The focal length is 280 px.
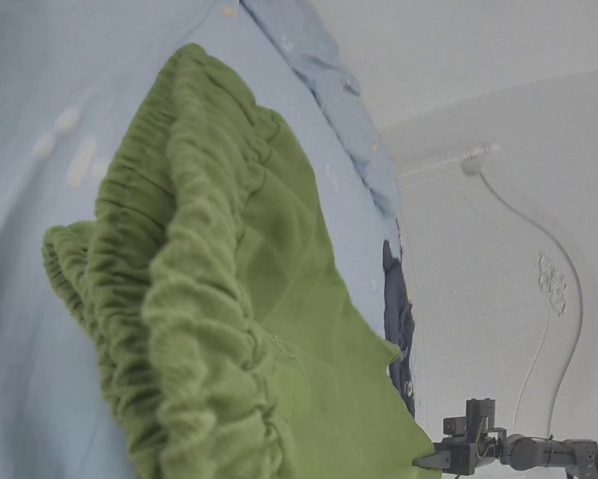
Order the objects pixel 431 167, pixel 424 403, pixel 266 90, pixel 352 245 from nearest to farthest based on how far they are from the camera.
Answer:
pixel 266 90 → pixel 352 245 → pixel 424 403 → pixel 431 167

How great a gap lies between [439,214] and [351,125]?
726mm

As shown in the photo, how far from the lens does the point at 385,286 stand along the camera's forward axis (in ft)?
2.270

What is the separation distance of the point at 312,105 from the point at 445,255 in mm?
839

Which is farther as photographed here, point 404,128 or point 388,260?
point 404,128

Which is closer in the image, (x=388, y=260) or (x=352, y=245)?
(x=352, y=245)

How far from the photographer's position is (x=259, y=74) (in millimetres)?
356

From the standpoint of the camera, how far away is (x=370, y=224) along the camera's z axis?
71.2cm

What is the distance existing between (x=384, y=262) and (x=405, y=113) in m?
1.401

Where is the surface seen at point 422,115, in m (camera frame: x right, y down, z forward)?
(0.786, -0.783, 1.742)

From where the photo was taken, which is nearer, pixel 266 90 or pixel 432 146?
pixel 266 90

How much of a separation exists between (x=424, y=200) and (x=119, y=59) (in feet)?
4.427

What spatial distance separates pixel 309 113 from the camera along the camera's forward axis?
1.675 feet

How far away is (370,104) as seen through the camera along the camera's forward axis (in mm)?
1699

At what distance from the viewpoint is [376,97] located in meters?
1.664

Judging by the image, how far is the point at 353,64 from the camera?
4.922 ft

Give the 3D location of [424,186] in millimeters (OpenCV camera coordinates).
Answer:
(597, -260, 1349)

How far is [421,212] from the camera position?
1282mm

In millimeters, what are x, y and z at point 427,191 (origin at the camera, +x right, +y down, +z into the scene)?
(601, -233, 1324)

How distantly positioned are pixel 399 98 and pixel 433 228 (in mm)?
908

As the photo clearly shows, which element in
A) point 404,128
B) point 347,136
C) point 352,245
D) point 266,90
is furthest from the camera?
point 404,128

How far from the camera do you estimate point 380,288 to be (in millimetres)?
643

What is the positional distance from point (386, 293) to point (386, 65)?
1394 mm
